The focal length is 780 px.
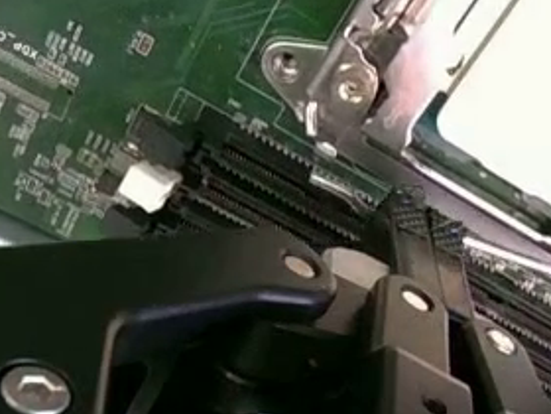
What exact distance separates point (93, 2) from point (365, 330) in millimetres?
84

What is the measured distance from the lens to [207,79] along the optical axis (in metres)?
0.158

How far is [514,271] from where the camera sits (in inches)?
6.64

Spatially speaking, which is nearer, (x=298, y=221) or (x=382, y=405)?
(x=382, y=405)

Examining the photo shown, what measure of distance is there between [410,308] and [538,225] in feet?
0.189

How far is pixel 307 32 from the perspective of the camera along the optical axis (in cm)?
15.1

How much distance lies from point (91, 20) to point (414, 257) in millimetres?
76

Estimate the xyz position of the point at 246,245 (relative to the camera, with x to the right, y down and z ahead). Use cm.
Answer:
(-0.4, 0.6, 11.2)

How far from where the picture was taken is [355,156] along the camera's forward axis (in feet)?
0.516

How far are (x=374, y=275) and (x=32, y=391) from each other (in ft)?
0.233

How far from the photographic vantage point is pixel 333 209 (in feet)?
0.540

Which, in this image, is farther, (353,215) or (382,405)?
(353,215)

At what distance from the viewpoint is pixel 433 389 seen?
92 mm

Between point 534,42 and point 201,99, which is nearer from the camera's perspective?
point 534,42

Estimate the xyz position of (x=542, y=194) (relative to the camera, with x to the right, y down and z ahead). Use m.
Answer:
(0.052, -0.003, 0.151)

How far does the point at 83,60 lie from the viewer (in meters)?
0.160

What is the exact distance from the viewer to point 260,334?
0.345 ft

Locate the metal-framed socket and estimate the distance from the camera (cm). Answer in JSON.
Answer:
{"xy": [372, 8], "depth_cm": 14.2}
